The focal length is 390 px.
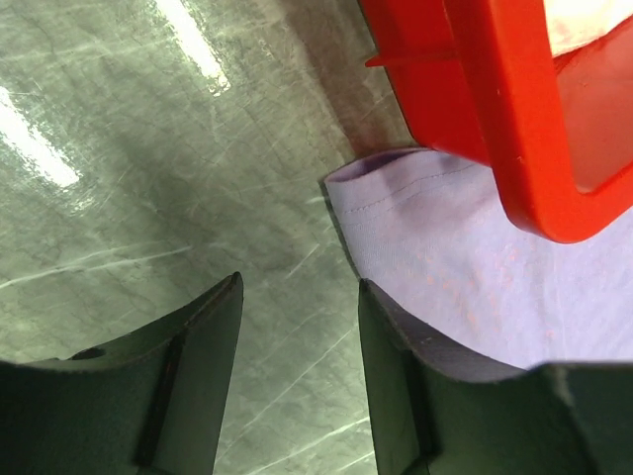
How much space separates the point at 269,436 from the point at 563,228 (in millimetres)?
163

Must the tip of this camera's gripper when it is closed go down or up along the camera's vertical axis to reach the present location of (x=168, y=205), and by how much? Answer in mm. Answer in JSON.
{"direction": "up", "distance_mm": 30}

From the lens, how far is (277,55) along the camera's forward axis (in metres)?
0.13

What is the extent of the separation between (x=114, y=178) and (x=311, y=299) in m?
0.09

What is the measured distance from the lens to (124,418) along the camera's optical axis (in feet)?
0.20

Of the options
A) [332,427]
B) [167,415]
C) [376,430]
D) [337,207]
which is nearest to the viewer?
[167,415]

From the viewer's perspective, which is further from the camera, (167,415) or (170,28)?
(170,28)

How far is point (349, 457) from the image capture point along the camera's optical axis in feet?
0.72

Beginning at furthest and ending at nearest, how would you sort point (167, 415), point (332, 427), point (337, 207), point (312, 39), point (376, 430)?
point (332, 427), point (337, 207), point (312, 39), point (376, 430), point (167, 415)

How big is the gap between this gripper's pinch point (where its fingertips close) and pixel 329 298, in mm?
32

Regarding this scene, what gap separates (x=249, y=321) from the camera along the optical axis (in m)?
0.17

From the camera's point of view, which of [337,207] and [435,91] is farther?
[337,207]

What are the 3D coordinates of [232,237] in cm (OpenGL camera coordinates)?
(-3.2, 0.1, -15.1)

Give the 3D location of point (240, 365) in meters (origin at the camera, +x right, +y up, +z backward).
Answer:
(-0.033, -0.056, -0.172)

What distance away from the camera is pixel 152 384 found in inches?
2.77

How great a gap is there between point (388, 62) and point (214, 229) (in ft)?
0.28

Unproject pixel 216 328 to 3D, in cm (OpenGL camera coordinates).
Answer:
(-2.8, -2.5, -11.1)

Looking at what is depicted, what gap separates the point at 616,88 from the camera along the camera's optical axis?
0.453ft

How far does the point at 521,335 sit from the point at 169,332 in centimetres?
22.4

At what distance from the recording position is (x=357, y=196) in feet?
0.52

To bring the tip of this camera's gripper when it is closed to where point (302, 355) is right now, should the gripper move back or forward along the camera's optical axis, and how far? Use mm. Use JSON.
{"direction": "forward", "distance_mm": 33}

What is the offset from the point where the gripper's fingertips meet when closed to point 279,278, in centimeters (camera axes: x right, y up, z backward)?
(-0.9, 0.1, -1.5)

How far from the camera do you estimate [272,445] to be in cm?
19.5

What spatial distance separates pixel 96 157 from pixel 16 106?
0.02m

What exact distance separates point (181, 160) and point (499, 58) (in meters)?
0.10

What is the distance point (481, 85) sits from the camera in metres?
0.09

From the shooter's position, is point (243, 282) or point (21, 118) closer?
point (21, 118)
